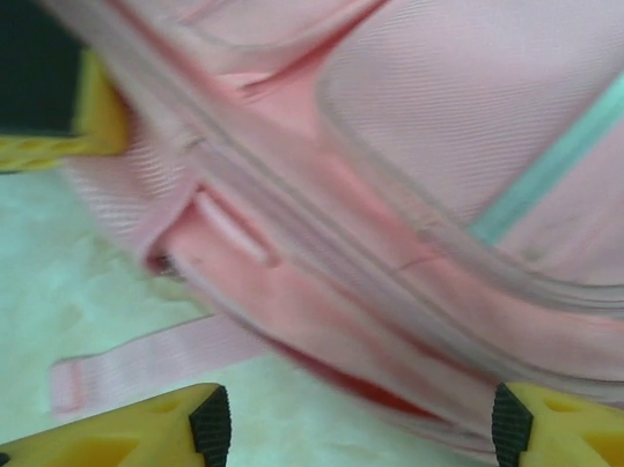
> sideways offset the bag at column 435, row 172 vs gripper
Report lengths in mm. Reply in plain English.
The off-center distance of the bag at column 435, row 172 from the gripper centerline is 28 millimeters right.
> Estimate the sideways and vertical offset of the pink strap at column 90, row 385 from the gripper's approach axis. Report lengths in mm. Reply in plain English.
In the end effector's frame, pointing the fingers straight at the pink strap at column 90, row 385 calls for a shift of 124 millimeters left and 80 millimeters down.
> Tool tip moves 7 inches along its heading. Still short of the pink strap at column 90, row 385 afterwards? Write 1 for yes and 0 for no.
0
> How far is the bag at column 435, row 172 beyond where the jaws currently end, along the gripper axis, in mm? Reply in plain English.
Measured along the approach axis, the fingertips are short of the bag at column 435, row 172 by 96 millimeters.
